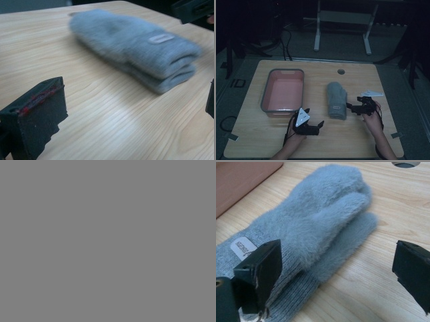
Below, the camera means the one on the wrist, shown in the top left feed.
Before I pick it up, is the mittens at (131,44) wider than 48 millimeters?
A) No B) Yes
B)
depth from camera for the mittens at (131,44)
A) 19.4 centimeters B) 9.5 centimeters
A)
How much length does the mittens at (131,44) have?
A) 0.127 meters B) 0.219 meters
B)
